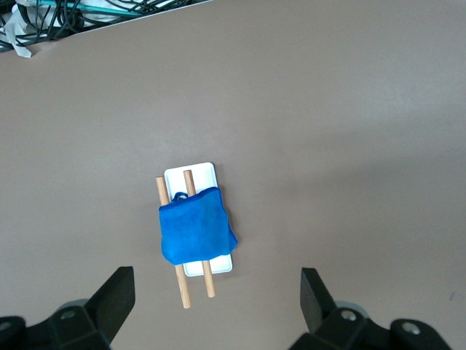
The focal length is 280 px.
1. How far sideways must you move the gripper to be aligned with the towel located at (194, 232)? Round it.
6 cm to the left
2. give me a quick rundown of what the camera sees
A blue cloth is draped over two light brown rods, which lie across a white rounded rectangular item on a plain greyish-beige surface. Two black gripper fingers show at the bottom corners, and there's a tangle of cables past the surface edge at the top left.
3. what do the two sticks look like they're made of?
They look like they're made of wood.
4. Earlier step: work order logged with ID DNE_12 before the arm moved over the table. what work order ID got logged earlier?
The logged work order ID was DNE_12.
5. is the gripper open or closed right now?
The gripper is open, with its two black fingers spread apart.
